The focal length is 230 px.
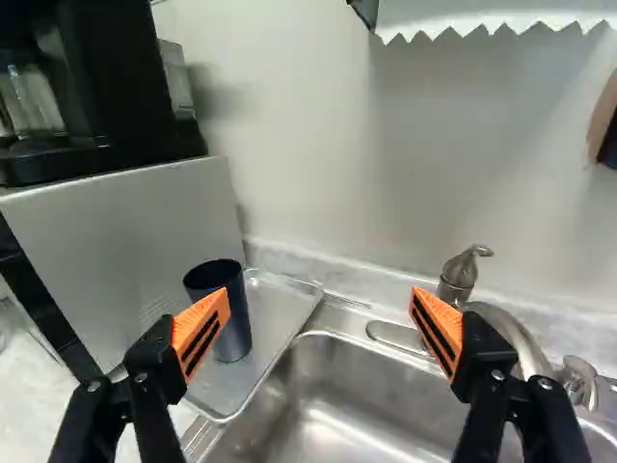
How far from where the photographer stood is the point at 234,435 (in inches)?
13.18

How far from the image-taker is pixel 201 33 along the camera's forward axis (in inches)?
18.50

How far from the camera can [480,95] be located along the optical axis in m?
0.335

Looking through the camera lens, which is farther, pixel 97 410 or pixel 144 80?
pixel 144 80

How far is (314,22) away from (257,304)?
1.842ft

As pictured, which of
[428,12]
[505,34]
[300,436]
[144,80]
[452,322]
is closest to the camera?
[452,322]

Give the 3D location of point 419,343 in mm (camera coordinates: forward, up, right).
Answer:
(427, -191, 193)

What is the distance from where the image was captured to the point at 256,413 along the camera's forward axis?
1.217ft

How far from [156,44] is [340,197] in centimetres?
40.3

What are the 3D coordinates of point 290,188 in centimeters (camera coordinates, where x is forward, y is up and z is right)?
(54.1, 12.5, -6.2)

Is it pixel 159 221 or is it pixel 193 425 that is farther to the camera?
pixel 159 221

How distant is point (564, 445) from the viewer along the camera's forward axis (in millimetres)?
75

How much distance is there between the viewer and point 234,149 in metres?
0.561

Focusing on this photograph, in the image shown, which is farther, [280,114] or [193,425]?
[280,114]

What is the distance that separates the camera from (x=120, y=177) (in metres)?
0.329

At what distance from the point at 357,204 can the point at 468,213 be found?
0.203 metres

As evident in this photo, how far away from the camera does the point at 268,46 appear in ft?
1.413

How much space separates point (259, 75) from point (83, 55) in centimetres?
27.6

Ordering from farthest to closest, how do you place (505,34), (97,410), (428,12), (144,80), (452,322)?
(144,80) > (505,34) > (428,12) > (452,322) > (97,410)

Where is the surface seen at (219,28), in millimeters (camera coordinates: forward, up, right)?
(451, 430, -196)

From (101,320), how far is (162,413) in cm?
36.2

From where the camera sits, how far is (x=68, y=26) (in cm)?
26.4

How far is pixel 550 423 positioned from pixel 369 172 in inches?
16.59
